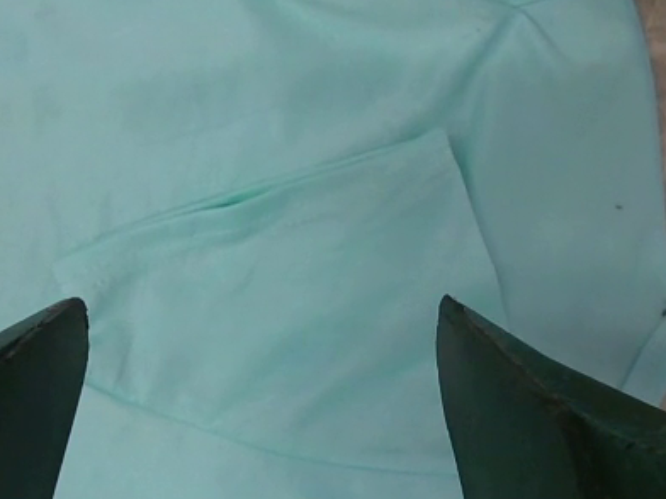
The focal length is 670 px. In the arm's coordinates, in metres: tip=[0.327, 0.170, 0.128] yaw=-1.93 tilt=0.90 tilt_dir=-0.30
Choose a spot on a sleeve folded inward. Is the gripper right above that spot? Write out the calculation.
Sleeve folded inward: at (286, 291)
Spot straight below the gripper: (296, 289)
Offset right in the picture ≈ -0.004 m
Offset up in the picture ≈ 0.000 m
Picture right, in the arm's axes = (cos(yaw), sin(yaw)) = (cos(-1.93), sin(-1.93)) = (-0.352, -0.936)
Picture up, in the arm's axes = (-sin(yaw), cos(yaw)) = (0.936, -0.352)
Move = offset right · picture right + offset up · picture up = -0.004 · (-0.352, -0.936) + 0.000 · (0.936, -0.352) = (0.001, 0.004) m
Goal = tip + move = (0.327, 0.170) + (0.001, 0.004) = (0.328, 0.174) m
Length of the move = √(0.001² + 0.004²) = 0.004 m
Lined up (within 0.02 m)? 0.004 < 0.02, so yes
